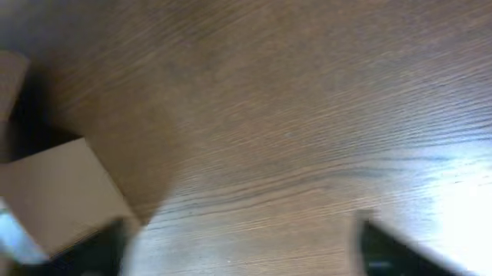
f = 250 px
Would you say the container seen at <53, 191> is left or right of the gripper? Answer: Left
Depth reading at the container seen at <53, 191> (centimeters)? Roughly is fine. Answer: 24 centimeters
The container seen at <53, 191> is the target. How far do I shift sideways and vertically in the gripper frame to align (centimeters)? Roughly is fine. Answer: 19 centimeters left; 8 centimeters down
